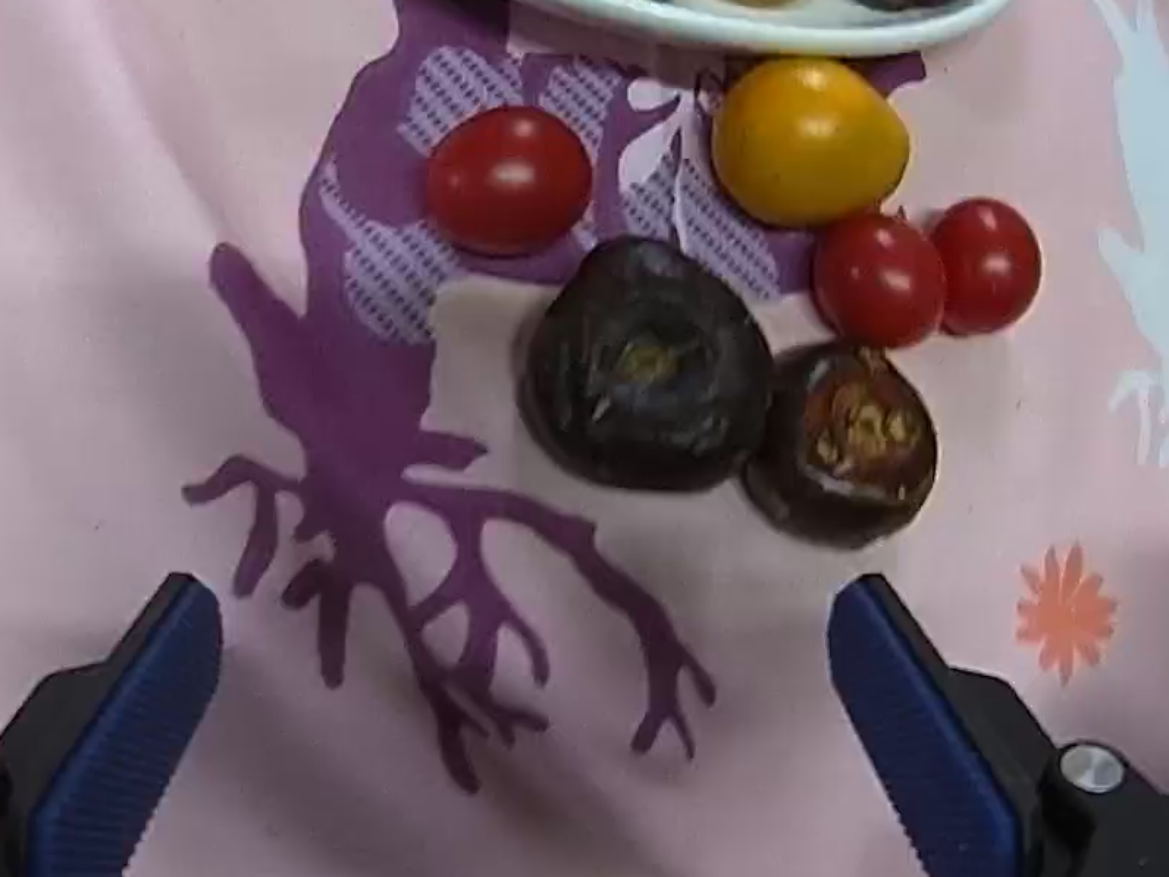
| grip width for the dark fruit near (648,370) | 4.6 centimeters |
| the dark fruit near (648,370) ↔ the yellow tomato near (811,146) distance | 5.9 centimeters |
